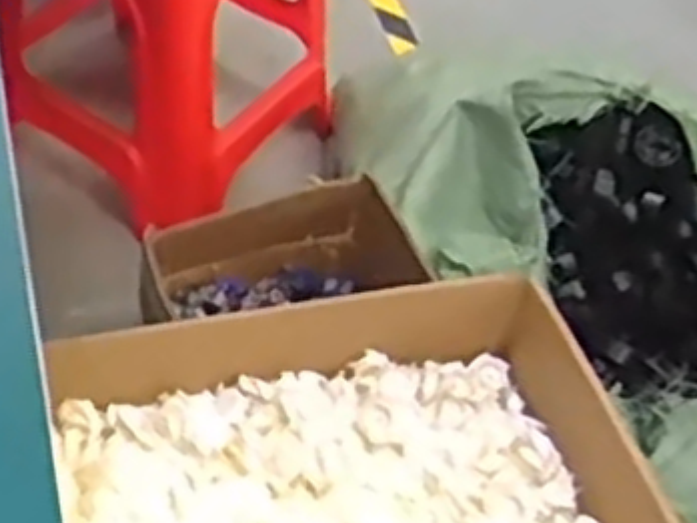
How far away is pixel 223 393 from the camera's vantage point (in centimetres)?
115.6

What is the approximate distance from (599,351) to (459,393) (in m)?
0.379

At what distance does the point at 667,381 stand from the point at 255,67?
31.06 inches

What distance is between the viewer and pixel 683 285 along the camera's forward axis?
4.873 ft

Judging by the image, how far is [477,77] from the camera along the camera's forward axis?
5.302 feet

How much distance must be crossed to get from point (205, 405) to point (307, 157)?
2.196 ft

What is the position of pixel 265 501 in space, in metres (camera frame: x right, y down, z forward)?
(-0.074, 0.212, 1.103)

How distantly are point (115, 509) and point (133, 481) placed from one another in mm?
33

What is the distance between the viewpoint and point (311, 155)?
176.3 cm

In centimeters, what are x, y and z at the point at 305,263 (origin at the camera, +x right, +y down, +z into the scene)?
(-5.0, 0.2, 141.6)

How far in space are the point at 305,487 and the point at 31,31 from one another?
2.783ft

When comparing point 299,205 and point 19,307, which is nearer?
point 19,307

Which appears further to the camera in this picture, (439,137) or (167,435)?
(439,137)

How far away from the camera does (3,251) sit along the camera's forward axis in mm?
675

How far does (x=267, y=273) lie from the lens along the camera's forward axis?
4.662 feet

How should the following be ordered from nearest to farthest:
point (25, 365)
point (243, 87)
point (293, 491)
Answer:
1. point (25, 365)
2. point (293, 491)
3. point (243, 87)

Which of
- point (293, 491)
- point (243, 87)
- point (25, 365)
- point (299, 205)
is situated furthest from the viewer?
point (243, 87)

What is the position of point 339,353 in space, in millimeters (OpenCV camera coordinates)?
(-10, 86, 1183)

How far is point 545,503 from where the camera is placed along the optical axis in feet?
3.626

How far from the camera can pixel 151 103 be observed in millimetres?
1514

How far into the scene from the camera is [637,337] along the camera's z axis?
1501 millimetres

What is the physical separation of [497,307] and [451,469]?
154mm

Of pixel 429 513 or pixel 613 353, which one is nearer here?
pixel 429 513
